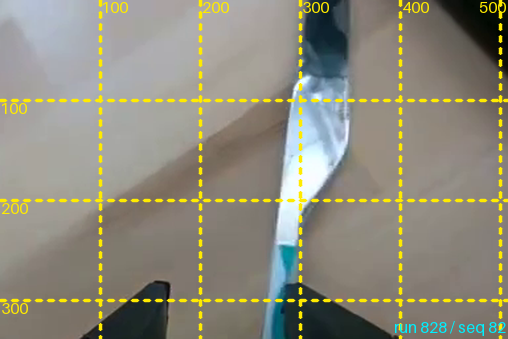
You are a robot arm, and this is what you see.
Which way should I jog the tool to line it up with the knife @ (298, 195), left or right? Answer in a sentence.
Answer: With respect to the fingers, the knife @ (298, 195) is located on the right.
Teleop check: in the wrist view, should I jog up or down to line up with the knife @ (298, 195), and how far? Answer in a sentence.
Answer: Viewed through the wrist-mounted camera, the knife @ (298, 195) is displaced vertically from the gripper's boresight by 2.1 centimeters up.
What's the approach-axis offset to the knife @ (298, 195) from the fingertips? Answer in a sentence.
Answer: The knife @ (298, 195) lies ahead of the gripper tips, along the gripper axis, by 2.9 centimeters.
